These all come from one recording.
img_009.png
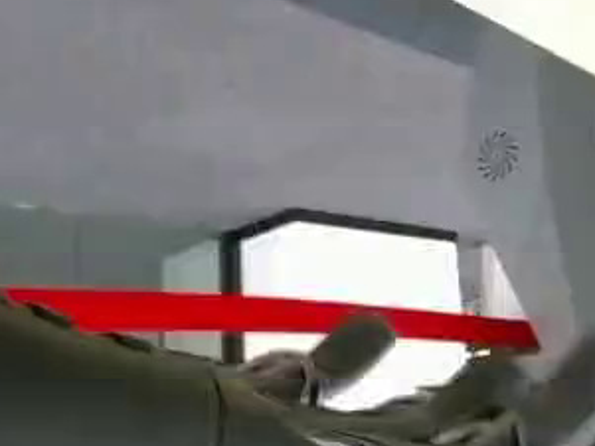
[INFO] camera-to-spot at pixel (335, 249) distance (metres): 3.73
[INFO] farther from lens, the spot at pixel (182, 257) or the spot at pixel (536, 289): spot at pixel (182, 257)
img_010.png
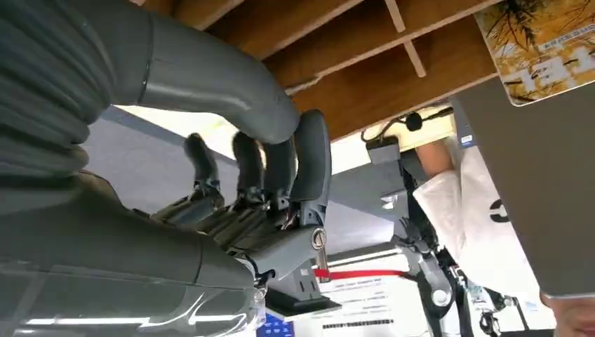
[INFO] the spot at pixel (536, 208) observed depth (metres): 0.23
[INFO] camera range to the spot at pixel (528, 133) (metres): 0.26
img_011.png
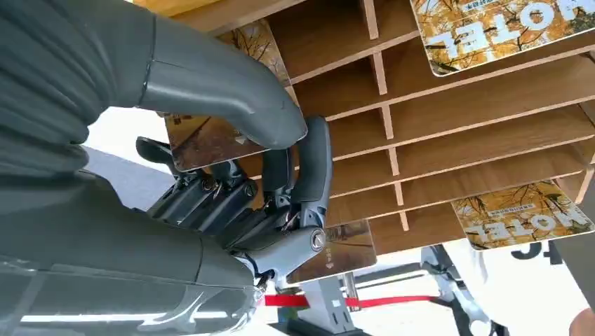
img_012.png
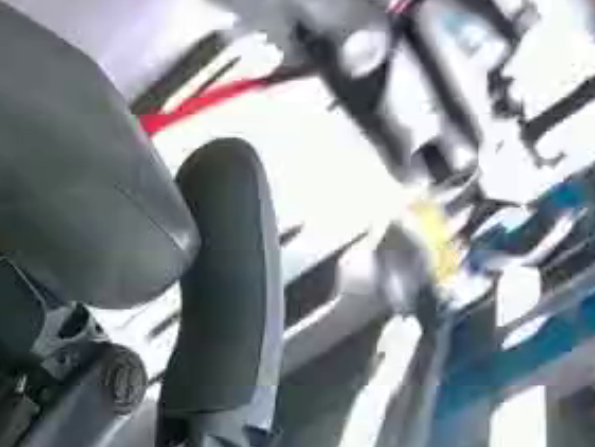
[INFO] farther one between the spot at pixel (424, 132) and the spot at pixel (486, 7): spot at pixel (486, 7)
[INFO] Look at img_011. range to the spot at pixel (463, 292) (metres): 1.67
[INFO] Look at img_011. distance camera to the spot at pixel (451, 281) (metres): 1.72
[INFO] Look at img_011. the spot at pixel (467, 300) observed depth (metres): 1.65
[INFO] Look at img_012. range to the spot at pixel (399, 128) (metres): 2.01
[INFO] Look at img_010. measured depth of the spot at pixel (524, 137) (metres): 0.26
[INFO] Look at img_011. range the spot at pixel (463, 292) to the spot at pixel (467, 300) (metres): 0.05
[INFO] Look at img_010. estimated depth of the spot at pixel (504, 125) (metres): 0.28
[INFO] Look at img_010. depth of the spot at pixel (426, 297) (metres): 1.78
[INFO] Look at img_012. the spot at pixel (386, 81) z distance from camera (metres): 1.99
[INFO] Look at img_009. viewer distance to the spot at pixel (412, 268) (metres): 3.96
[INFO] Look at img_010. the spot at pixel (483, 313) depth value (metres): 3.82
